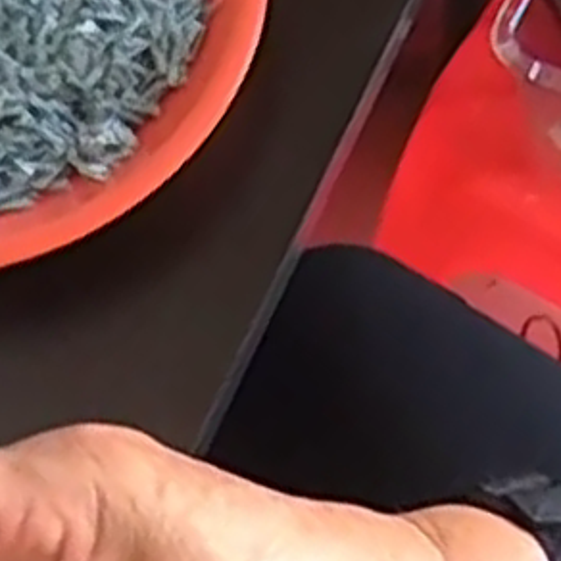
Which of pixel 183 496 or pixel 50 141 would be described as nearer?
pixel 183 496

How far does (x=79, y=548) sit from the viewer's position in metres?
0.242

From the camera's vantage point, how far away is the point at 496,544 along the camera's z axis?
28.0cm

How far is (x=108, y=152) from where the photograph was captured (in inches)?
15.20

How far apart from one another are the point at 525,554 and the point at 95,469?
0.330ft

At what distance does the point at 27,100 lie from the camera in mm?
392

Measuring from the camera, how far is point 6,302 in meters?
0.408

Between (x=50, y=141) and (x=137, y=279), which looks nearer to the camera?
(x=50, y=141)

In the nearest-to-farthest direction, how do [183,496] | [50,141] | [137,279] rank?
[183,496] → [50,141] → [137,279]

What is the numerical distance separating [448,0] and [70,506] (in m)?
0.787

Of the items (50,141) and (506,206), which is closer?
(50,141)

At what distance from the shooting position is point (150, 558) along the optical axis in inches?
9.61

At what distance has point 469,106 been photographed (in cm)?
69.5

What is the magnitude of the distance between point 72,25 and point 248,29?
0.056 metres

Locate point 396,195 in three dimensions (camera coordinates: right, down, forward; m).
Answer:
(0.069, -0.051, 0.748)

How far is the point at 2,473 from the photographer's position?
245mm

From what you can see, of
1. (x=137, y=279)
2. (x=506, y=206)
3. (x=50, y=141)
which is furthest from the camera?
(x=506, y=206)

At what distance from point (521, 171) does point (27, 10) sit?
36.1 cm

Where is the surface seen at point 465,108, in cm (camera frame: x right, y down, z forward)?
(10.3, -9.5, 69.6)

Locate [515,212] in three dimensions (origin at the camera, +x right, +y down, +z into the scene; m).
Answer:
(0.132, -0.038, 0.702)

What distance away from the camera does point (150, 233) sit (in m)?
0.436

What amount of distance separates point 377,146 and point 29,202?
0.737 m

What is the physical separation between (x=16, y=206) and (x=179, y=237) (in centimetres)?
7.2
